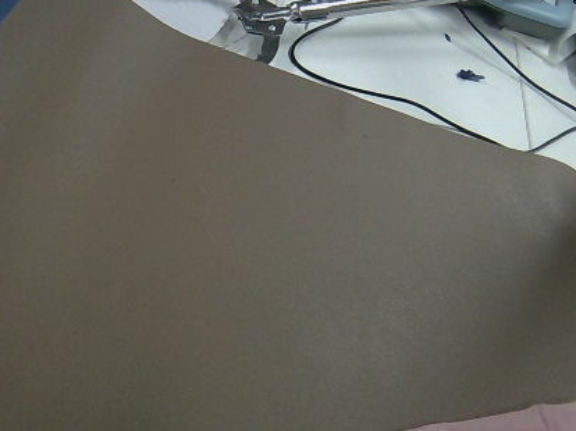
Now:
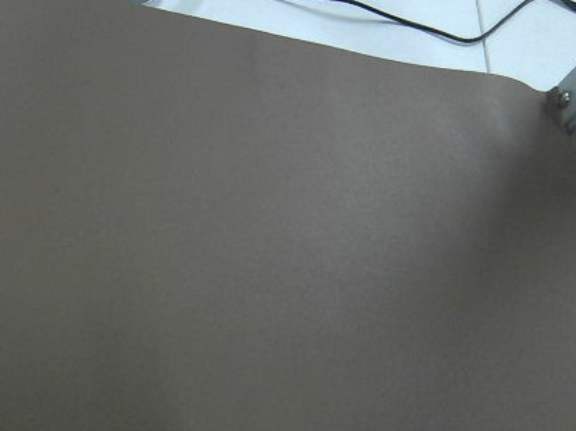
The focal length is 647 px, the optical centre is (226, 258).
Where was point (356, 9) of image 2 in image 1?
[421, 111]
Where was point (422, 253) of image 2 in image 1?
[480, 284]
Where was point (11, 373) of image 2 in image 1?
[125, 309]
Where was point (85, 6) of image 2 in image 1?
[210, 55]
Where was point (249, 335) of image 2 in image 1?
[326, 320]
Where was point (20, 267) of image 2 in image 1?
[140, 232]
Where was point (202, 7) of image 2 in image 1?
hidden
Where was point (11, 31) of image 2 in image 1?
[150, 61]
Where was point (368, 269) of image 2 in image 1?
[432, 287]
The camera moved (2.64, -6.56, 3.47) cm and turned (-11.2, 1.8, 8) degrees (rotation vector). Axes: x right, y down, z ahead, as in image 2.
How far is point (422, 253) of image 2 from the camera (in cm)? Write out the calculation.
In image 1: (480, 284)
Lens distortion: small
Without the rotation = (480, 284) rotated by (11.2, -1.8, -8) degrees = (453, 123)
Parallax in y = 123 - 253 = -130 px
Pixels from centre = 123 - 258 = -135 px
Depth = (focal length × move down - pixels from centre × move ahead) / parallax = (647 × (-6.56) - (-135) × 3.47) / (-130) = (-4244.32 - (-468.45)) / (-130) = -3775.87 / (-130) = 29.0 cm
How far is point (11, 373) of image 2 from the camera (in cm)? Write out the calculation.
In image 1: (125, 309)
Lens distortion: small
Without the rotation = (125, 309) rotated by (11.2, -1.8, -8) degrees = (103, 198)
Parallax in y = 198 - 373 = -175 px
Pixels from centre = 198 - 258 = -60 px
Depth = (focal length × move down - pixels from centre × move ahead) / parallax = (647 × (-6.56) - (-60) × 3.47) / (-175) = (-4244.32 - (-208.2)) / (-175) = -4036.12 / (-175) = 23.1 cm
